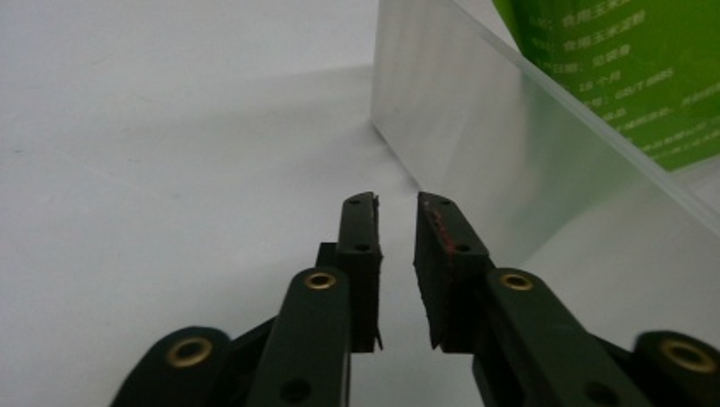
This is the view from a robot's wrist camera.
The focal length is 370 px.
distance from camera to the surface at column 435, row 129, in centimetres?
16.5 cm

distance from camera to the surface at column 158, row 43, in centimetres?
25.2 cm

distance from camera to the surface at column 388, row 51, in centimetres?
18.0 cm

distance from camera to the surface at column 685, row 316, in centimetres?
9.0 cm

